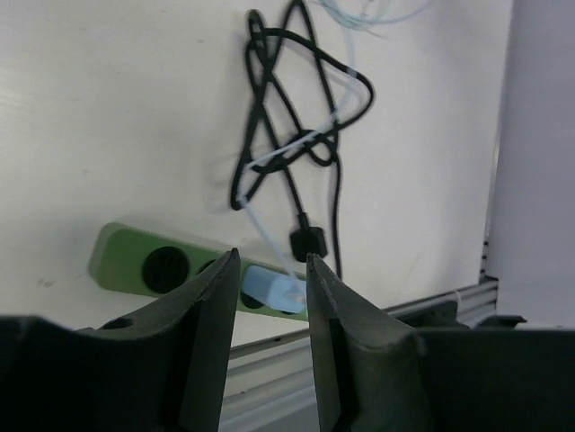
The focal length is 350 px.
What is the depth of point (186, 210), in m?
0.306
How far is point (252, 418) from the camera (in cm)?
37.4
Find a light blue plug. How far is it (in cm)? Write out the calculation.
Position in the image: (272, 288)
Opposite edges: (270, 307), (280, 274)
Span in pixels = √((280 - 270)² + (307 - 274)²) = 34 px
Real span ≈ 2.8 cm
Depth = focal length · real span / span in pixels = 350 · 2.8 / 34 = 28.8 cm
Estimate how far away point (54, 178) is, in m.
0.244
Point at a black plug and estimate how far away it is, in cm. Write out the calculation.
Position in the image: (308, 238)
Opposite edges: (290, 240), (324, 234)
Span in pixels = √((324 - 290)² + (240 - 234)²) = 35 px
Real span ≈ 3.6 cm
Depth = focal length · real span / span in pixels = 350 · 3.6 / 35 = 36.0 cm
